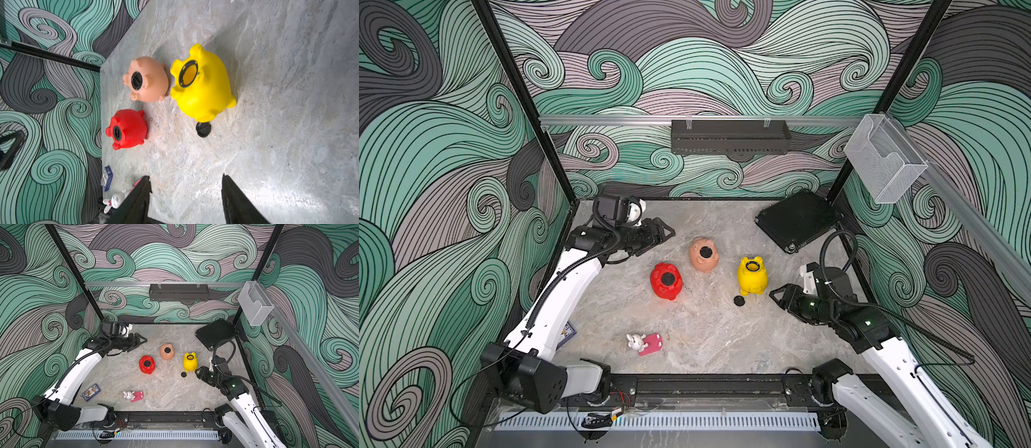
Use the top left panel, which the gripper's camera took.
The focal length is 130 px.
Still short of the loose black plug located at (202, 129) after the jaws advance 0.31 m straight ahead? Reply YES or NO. NO.
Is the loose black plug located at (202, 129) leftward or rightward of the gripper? Right.
